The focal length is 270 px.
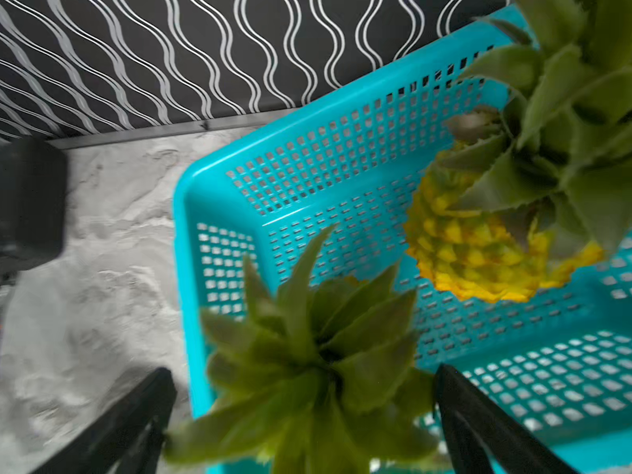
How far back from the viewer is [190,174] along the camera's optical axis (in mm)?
236

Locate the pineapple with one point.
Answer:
(349, 328)

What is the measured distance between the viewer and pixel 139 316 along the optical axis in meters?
0.333

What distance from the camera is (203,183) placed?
0.794 ft

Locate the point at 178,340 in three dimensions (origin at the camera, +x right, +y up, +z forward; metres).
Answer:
(-0.164, -0.115, 0.313)

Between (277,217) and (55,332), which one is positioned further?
(55,332)

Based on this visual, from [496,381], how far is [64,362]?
489mm

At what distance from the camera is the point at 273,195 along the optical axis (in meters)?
0.293

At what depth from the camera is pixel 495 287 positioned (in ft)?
0.551

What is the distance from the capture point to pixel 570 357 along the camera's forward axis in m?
0.207

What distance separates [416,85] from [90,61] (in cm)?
40.6

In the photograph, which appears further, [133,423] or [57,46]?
[57,46]

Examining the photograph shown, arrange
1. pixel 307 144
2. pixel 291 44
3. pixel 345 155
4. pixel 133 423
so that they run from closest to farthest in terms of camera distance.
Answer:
pixel 133 423 → pixel 307 144 → pixel 345 155 → pixel 291 44

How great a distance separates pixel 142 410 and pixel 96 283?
1.251 feet

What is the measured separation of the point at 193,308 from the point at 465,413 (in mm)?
186

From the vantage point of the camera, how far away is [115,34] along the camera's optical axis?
0.300 metres

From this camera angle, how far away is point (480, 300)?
0.834 feet

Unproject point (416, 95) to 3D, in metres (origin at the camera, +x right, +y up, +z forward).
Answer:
(0.090, 0.118, 0.239)

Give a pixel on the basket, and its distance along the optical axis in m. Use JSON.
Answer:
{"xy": [309, 185], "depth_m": 0.296}
